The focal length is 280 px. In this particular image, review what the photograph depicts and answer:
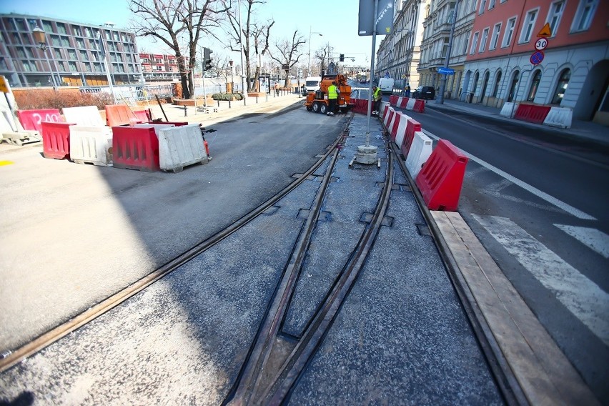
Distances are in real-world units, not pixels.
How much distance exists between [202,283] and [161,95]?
30340mm

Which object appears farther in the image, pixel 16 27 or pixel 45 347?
pixel 16 27

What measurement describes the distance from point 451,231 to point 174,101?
2698 centimetres

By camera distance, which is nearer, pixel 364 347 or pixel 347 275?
pixel 364 347

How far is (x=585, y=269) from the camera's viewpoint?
3.27 m

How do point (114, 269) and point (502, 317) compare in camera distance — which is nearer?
point (502, 317)

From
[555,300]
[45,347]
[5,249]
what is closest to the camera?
[45,347]

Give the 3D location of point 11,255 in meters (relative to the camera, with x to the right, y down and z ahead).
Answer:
(-3.66, 0.66, 3.46)

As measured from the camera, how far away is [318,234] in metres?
3.98

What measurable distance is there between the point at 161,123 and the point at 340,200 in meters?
6.56

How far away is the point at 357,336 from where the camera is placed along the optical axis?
2.38m

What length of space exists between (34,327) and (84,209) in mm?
2881

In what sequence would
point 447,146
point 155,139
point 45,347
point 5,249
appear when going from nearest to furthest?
point 45,347 → point 5,249 → point 447,146 → point 155,139

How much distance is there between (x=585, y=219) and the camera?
4547mm

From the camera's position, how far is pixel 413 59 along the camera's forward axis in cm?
5219

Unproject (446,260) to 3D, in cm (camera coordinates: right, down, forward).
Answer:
(172, 70, 337)

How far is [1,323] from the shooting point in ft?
8.16

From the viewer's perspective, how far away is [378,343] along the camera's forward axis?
7.60 ft

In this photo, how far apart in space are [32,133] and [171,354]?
12.3 m

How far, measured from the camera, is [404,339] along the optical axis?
2361mm

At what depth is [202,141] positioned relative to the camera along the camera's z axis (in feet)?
24.2

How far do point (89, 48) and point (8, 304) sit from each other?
104643mm

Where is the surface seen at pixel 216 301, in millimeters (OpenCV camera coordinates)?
(-871, 970, 2740)
